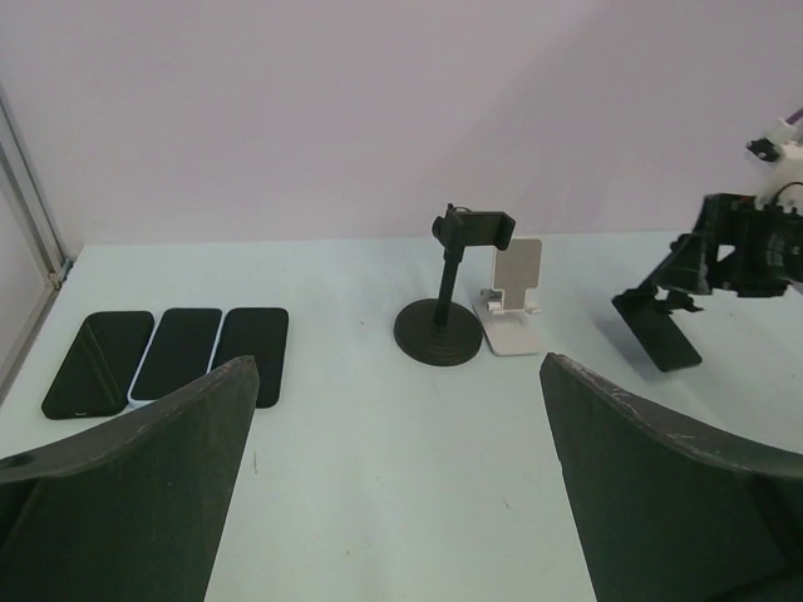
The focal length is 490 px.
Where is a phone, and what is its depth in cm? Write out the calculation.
Pixel: (255, 331)
Edges: (217, 351), (283, 359)
Apparent span = sqrt((283 - 217)^2 + (359 - 351)^2) = 66 px
Physical span ≈ 7.4 cm
Depth = focal length * physical span / apparent span = 490 * 7.4 / 66 = 54.9 cm
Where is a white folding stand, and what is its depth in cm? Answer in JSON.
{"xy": [503, 306], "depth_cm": 61.7}
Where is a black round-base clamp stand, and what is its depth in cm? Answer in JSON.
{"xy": [436, 331], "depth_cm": 60.2}
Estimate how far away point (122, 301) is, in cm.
61.0
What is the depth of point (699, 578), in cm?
7.3
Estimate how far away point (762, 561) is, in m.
0.061
